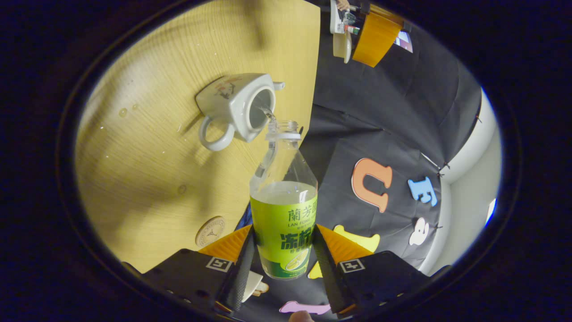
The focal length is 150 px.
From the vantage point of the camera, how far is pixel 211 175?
235 mm

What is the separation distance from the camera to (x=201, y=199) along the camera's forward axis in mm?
229

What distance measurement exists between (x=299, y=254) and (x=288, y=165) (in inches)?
3.80

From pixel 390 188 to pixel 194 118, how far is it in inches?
40.23

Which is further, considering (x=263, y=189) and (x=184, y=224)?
(x=184, y=224)

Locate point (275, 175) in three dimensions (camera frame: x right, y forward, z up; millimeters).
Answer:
(-9, 111, -10)

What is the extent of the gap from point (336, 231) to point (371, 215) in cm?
23.9

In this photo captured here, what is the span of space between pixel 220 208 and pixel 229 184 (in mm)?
71

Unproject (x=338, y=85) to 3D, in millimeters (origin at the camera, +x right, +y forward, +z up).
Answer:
(316, 710, 548)

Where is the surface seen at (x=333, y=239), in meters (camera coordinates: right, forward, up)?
(0.039, 0.102, -0.071)

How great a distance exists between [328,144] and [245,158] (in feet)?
2.05

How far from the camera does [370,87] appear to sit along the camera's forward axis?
649 mm

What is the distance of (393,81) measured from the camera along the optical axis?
0.61 m

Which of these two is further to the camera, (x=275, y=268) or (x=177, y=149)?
(x=177, y=149)

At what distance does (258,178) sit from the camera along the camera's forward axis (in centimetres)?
11.5

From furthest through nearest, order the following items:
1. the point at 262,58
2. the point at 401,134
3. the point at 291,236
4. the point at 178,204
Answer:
the point at 401,134 > the point at 262,58 > the point at 178,204 > the point at 291,236

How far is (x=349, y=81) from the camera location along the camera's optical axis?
2.203 ft

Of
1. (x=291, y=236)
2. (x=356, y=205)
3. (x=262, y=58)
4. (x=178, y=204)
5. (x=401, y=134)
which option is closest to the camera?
(x=291, y=236)

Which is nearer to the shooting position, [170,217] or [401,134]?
[170,217]

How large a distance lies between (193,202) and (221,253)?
17.6 cm

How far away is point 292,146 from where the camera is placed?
0.12m

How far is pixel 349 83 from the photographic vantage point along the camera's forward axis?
0.68 meters

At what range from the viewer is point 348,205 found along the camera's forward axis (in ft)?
2.17
